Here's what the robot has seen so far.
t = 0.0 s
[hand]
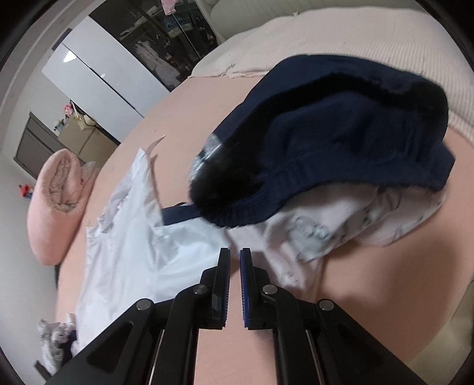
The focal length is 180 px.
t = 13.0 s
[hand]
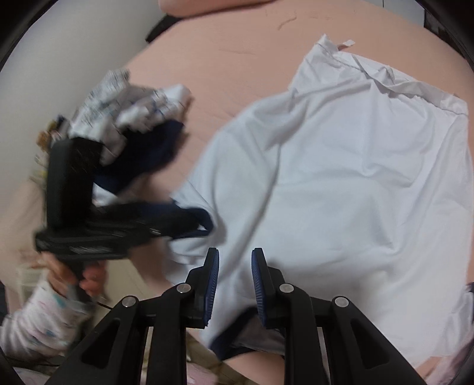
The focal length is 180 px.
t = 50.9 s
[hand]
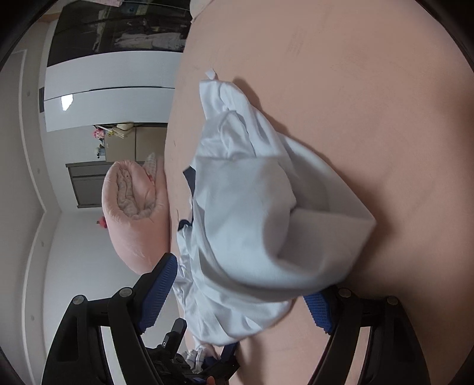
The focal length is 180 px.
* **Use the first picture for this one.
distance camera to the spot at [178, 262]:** 18.5 cm
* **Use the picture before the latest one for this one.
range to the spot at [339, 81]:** 17.4 cm
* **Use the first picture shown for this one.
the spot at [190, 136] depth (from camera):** 37.7 cm
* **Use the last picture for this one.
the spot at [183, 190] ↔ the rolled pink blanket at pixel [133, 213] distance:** 58.4 cm
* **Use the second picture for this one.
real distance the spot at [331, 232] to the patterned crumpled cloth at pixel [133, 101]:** 28.6 cm
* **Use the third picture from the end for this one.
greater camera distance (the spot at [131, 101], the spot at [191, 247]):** The spot at [131, 101]
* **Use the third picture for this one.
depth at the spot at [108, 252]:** 214.6 cm
